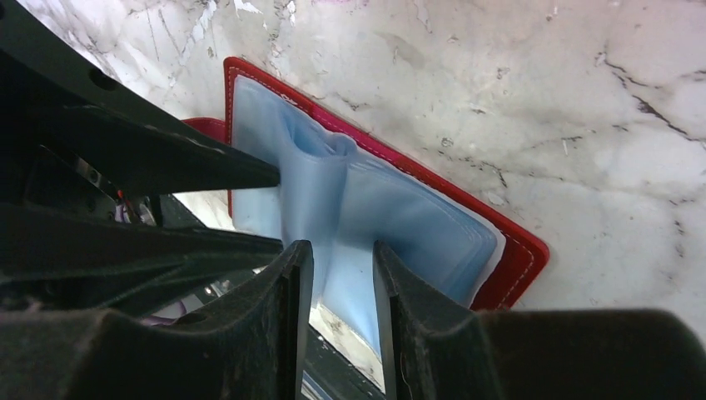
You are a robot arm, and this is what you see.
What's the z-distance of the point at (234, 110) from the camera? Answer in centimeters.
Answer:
From the viewpoint of this photo, the point at (234, 110) is 17.7 centimeters away.
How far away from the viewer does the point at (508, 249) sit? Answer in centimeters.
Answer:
The distance between the lens and the point at (508, 249) is 11.5 centimeters.
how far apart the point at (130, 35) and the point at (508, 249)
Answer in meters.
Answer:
Measured in 3D, the distance from the point at (130, 35) to the point at (508, 249) is 0.266 meters.
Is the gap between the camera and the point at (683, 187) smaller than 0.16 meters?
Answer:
yes
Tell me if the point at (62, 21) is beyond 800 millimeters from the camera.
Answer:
no
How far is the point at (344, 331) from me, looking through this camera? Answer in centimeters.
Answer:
The z-distance from the camera to the point at (344, 331) is 21.0 centimeters.
